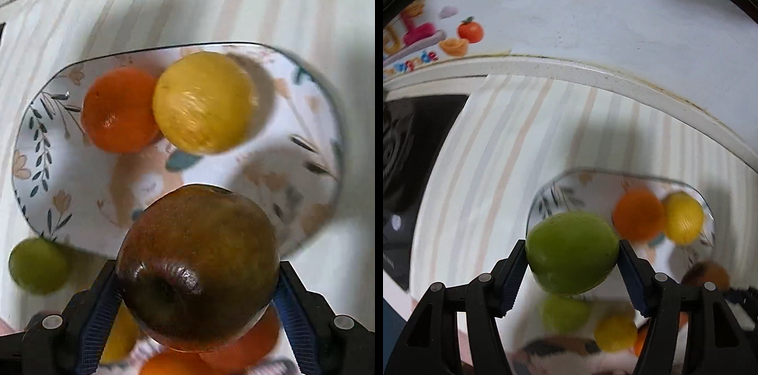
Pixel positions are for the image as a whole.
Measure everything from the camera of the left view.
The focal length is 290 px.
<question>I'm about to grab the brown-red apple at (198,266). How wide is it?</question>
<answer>2.2 inches</answer>
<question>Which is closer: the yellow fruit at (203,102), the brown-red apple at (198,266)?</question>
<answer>The brown-red apple</answer>
